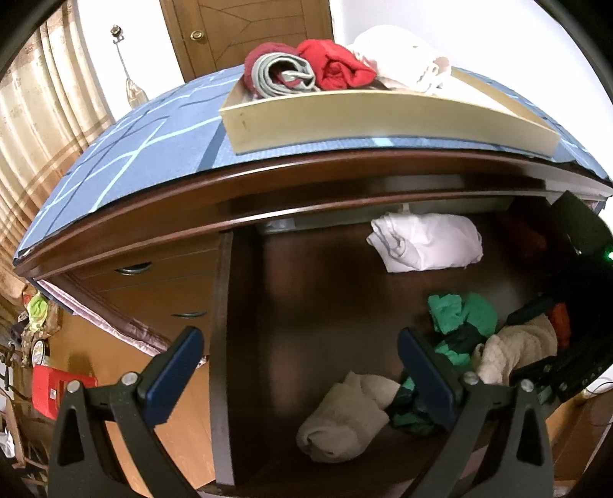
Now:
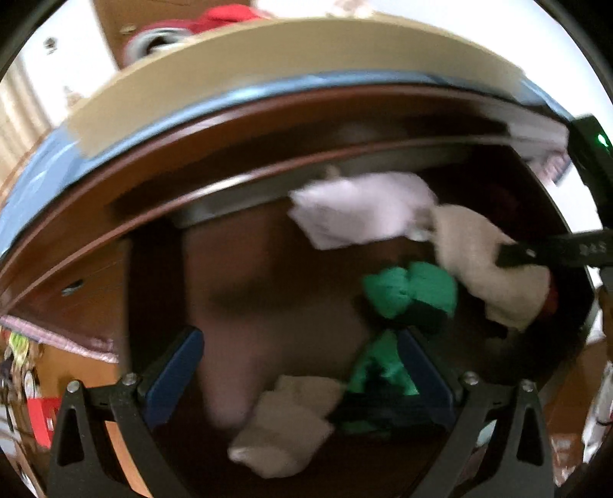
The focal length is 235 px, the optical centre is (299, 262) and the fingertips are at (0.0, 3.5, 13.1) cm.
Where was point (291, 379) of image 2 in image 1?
[358, 374]
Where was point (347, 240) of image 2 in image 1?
[414, 266]
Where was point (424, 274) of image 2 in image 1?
[475, 302]
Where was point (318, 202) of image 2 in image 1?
[392, 231]
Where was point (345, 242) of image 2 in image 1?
[411, 267]
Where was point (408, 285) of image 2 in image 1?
[461, 309]
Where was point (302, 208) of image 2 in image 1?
[379, 235]
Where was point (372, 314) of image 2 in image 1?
[432, 329]
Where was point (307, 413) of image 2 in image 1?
[368, 403]
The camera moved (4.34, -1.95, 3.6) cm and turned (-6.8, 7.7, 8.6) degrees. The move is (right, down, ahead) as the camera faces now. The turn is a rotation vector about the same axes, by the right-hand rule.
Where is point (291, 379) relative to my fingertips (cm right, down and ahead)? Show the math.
Same point in image 1: (358, 374)
Lens distortion: large, but it has little effect on this depth
Without the rotation = (358, 374) rotated by (6.8, -7.7, -8.6) degrees = (336, 332)
Disparity in y = 332 − 379 = -47 px
Pixels from centre = 332 − 262 = 70 px
Depth = (focal length × move down − pixels from centre × move ahead) ÷ disparity = (235 × (-1.95) − 70 × 3.6) ÷ (-47) = (-458.25 − 252) ÷ (-47) = -710.25 ÷ (-47) = 15.1 cm
Right of the camera ≈ -0.6 cm
Down from the camera ≈ 8.3 cm
Offset = (right, down, depth) − fingertips = (-0.6, 8.3, 15.1) − (0.0, 3.5, 13.1) = (-0.6, 4.8, 2.0) cm
Would closing now pinch that exact spot? no
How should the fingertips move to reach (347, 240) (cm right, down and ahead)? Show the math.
Same point in image 1: (414, 266)
Lens distortion: too large to triangulate
Estimated depth ≈ 20.3 cm
Right of the camera = (x − centre x) × depth ÷ focal length = (347 − 299) × 20.3 ÷ 235 = 4.1 cm
Down from the camera = (y − centre y) × depth ÷ focal length = (240 − 262) × 20.3 ÷ 235 = -1.9 cm
Offset = (right, down, depth) − fingertips = (4.1, -1.9, 20.3) − (0.0, 3.5, 13.1) = (4.1, -5.4, 7.2) cm
Would closing now pinch that exact spot? no
